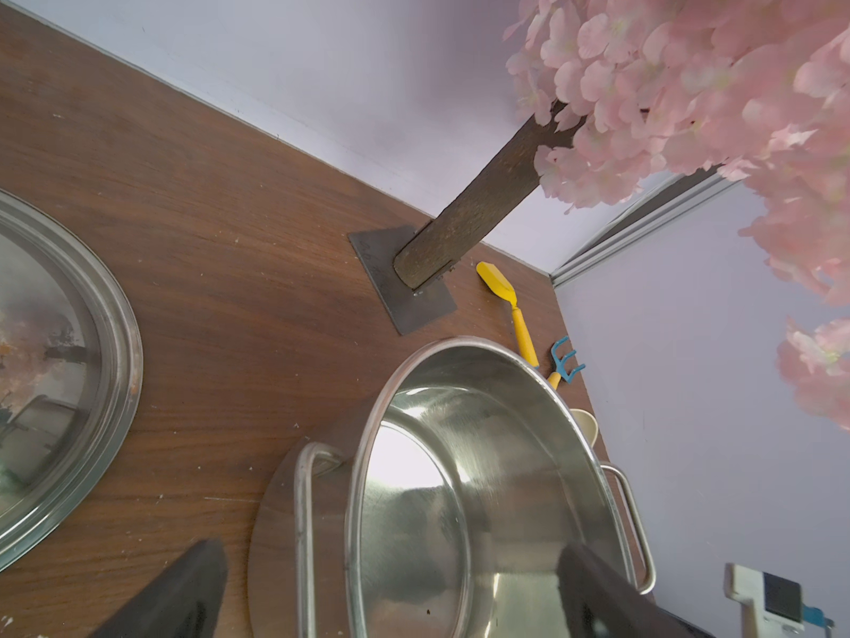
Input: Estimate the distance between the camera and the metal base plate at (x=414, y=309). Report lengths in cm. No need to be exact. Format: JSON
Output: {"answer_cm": 51}
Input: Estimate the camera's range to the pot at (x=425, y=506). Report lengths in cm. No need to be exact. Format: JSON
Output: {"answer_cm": 38}
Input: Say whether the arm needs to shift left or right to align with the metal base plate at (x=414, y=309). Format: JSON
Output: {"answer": "right"}
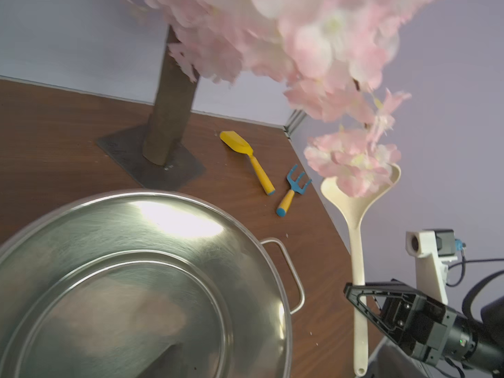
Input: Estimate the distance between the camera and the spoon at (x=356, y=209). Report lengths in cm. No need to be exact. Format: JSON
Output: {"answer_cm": 32}
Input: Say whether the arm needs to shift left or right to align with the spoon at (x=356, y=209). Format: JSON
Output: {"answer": "right"}
